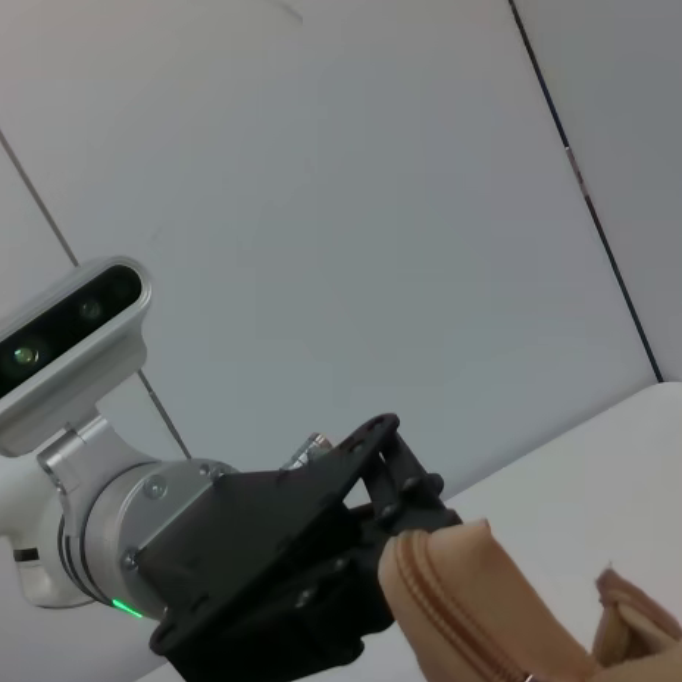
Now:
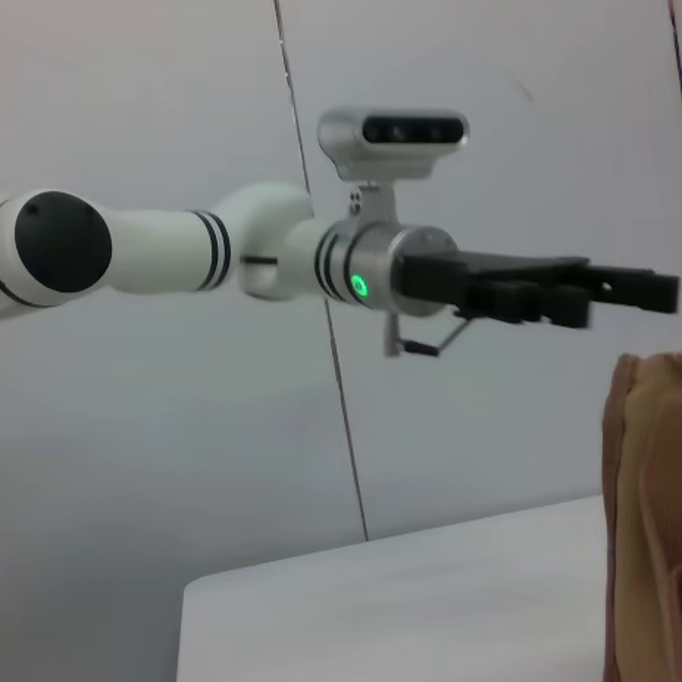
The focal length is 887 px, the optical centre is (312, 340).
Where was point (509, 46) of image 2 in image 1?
out of view
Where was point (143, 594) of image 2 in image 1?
out of view
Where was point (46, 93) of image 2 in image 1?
out of view
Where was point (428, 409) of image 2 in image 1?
[292, 431]
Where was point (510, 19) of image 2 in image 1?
out of view
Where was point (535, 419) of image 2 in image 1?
[420, 400]
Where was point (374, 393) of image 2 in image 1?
[222, 436]
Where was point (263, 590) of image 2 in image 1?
out of view
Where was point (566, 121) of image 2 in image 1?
[352, 32]
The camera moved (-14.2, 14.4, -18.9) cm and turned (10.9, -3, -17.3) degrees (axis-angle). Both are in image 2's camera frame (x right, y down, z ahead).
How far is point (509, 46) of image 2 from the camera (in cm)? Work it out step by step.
In image 1: out of view, so can't triangulate
Depth by eye ~ 90.3 cm
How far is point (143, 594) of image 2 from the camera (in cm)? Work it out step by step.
In image 1: out of view, so can't triangulate
Depth by eye ~ 88.8 cm
